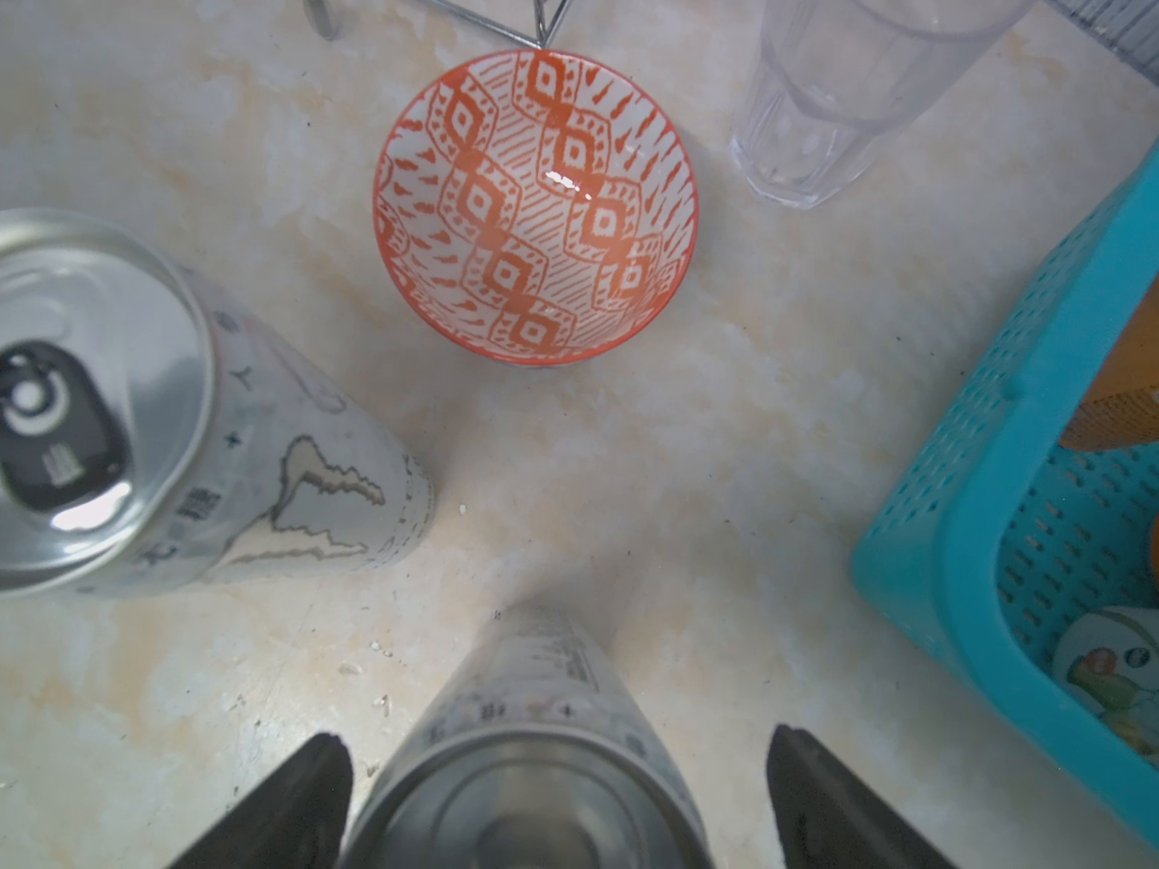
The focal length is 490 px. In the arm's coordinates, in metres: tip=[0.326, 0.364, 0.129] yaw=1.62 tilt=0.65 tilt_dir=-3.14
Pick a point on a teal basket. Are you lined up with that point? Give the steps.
Teal basket: at (993, 592)
Going straight down, the gripper lands at: (564, 741)
Gap right in the picture ≈ 0.098 m
Gap up in the picture ≈ 0.026 m
Picture right, in the arm's axes = (cos(yaw), sin(yaw)) = (cos(1.62), sin(1.62)) = (-0.049, 0.999)
Picture up, in the arm's axes = (-sin(yaw), cos(yaw)) = (-0.999, -0.049)
Move = gap right × picture right + gap up × picture up = 0.098 × (-0.049, 0.999) + 0.026 × (-0.999, -0.049) = (-0.031, 0.097) m
Goal = tip + move = (0.326, 0.364) + (-0.031, 0.097) = (0.295, 0.461) m
Distance to move = √((-0.031)² + 0.097²) = 0.102 m
Lined up (within 0.02 m)? 0.102 ≥ 0.02, so no
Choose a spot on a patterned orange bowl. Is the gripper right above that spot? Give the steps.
Patterned orange bowl: at (534, 185)
Going straight down, the gripper lands at: (564, 741)
Gap right in the picture ≈ -0.010 m
Gap up in the picture ≈ 0.181 m
Picture right, in the arm's axes = (cos(yaw), sin(yaw)) = (cos(1.62), sin(1.62)) = (-0.049, 0.999)
Picture up, in the arm's axes = (-sin(yaw), cos(yaw)) = (-0.999, -0.049)
Move = gap right × picture right + gap up × picture up = -0.010 × (-0.049, 0.999) + 0.181 × (-0.999, -0.049) = (-0.180, -0.019) m
Goal = tip + move = (0.326, 0.364) + (-0.180, -0.019) = (0.146, 0.345) m
Distance to move = √((-0.180)² + (-0.019)²) = 0.181 m
Lined up (within 0.02 m)? 0.181 ≥ 0.02, so no
